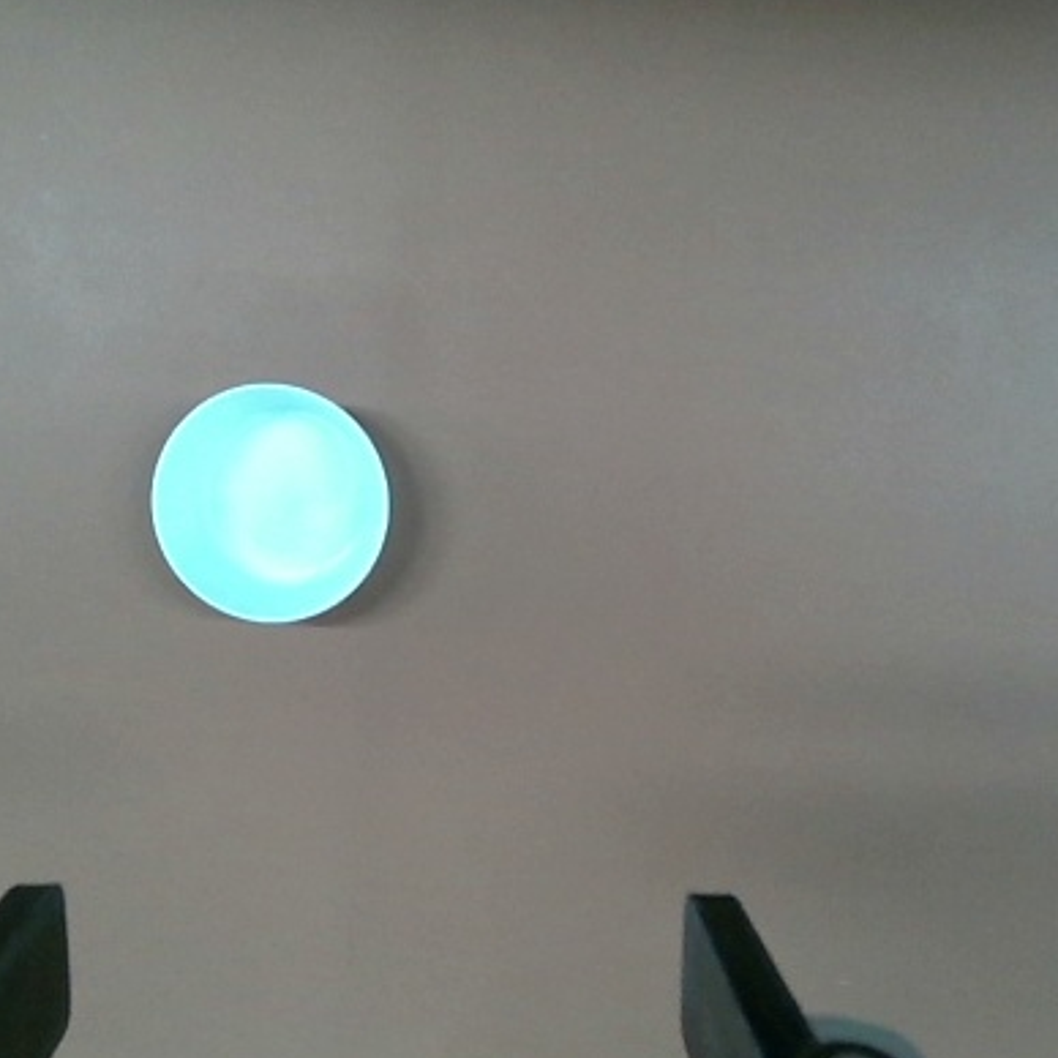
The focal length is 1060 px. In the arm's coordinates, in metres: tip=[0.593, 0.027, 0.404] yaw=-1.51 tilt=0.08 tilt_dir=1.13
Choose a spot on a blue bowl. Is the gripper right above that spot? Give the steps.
Blue bowl: pixel (268, 489)
Going straight down, the gripper lands at: (483, 587)
Offset right in the picture ≈ -0.114 m
Offset up in the picture ≈ 0.054 m
Picture right, in the arm's axes = (cos(yaw), sin(yaw)) = (cos(-1.51), sin(-1.51)) = (0.061, -0.998)
Picture up, in the arm's axes = (-sin(yaw), cos(yaw)) = (0.998, 0.061)
Move = offset right × picture right + offset up × picture up = -0.114 × (0.061, -0.998) + 0.054 × (0.998, 0.061) = (0.047, 0.117) m
Goal = tip + move = (0.593, 0.027) + (0.047, 0.117) = (0.640, 0.144) m
Distance to move = √(0.047² + 0.117²) = 0.126 m
Lined up (within 0.02 m)? 0.126 ≥ 0.02, so no
